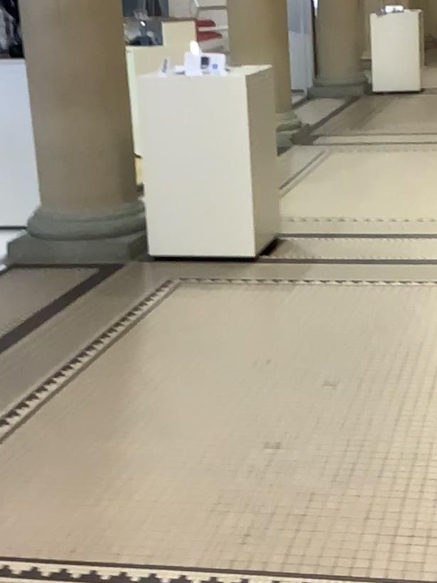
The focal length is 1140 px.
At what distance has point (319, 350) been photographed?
14.9 feet

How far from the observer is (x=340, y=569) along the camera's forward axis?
293cm

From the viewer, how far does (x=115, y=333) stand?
4.95m

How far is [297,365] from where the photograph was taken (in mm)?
4398

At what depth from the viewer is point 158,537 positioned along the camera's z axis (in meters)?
3.18

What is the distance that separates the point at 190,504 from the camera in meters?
3.35
